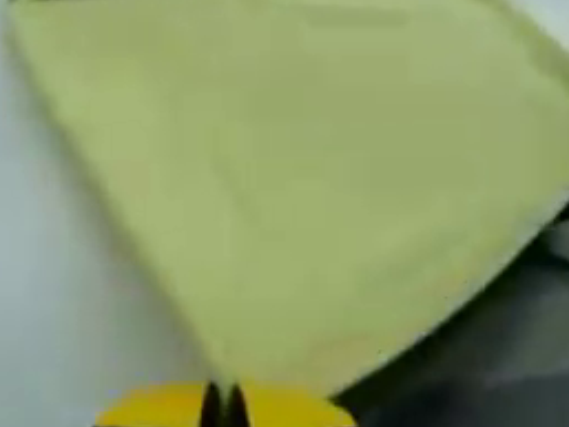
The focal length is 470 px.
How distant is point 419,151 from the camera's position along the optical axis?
20.7 cm

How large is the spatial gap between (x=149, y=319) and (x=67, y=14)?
163mm

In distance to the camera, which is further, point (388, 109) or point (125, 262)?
point (388, 109)

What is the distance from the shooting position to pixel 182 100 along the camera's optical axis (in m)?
0.192

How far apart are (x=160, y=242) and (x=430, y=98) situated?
0.152 m

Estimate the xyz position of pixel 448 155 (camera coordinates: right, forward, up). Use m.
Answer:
(0.077, 0.210, 0.026)

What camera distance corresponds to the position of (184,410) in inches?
3.80

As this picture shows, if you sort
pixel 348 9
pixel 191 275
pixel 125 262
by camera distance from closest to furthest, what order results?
pixel 191 275 < pixel 125 262 < pixel 348 9

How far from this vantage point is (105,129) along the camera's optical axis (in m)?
0.184

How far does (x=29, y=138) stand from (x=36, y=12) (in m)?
0.082

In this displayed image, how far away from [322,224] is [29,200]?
0.381ft

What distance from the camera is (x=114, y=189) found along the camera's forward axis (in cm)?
17.7

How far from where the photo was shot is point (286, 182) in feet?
0.592

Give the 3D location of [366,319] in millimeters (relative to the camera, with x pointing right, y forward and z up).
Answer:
(29, 158, -37)

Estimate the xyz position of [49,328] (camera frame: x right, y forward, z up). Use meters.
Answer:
(-0.084, 0.153, -0.044)

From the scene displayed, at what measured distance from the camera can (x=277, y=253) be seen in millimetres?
163

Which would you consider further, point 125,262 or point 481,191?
point 481,191

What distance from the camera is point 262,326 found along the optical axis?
0.487 feet

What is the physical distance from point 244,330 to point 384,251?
0.062m

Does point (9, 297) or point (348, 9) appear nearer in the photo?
point (9, 297)

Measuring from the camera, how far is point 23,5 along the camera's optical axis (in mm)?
206

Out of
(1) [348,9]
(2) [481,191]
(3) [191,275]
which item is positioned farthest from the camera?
(1) [348,9]

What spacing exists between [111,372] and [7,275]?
55 mm
